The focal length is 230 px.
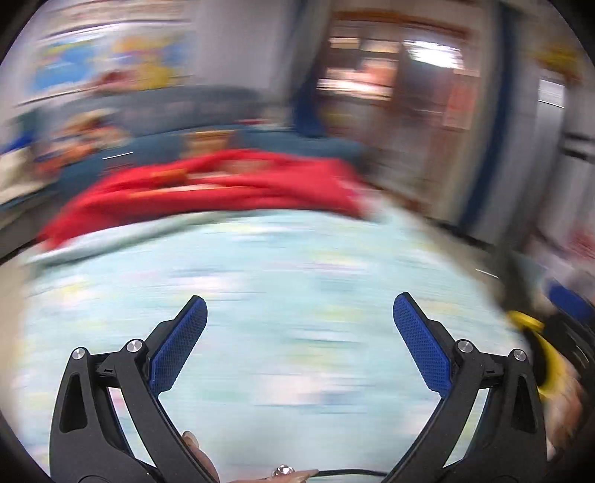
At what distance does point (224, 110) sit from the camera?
7.490 feet

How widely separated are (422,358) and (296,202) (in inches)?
17.01

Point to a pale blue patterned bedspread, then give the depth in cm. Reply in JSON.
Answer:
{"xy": [298, 268], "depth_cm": 34.1}

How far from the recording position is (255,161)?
53.9cm

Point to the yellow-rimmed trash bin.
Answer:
(536, 338)

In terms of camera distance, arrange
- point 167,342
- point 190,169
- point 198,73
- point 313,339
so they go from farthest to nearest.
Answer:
point 198,73 > point 190,169 > point 313,339 > point 167,342

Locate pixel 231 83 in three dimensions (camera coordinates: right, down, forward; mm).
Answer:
(-853, -2003, 2425)

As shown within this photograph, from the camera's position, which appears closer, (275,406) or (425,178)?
(275,406)

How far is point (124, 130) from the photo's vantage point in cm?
146.4

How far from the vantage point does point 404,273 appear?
1.215 feet

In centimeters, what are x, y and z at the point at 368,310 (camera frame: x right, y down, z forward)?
(9.6, 9.9, 28.8)

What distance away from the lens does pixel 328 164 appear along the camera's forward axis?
526 millimetres

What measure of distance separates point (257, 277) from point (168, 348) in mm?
246

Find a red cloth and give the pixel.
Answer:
[223,186]

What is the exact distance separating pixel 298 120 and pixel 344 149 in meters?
0.729

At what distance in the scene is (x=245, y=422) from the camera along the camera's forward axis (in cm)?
15.0

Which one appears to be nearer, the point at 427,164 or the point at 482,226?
the point at 482,226

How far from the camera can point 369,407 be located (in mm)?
173

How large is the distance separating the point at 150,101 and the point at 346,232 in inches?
90.63

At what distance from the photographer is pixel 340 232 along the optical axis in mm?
449
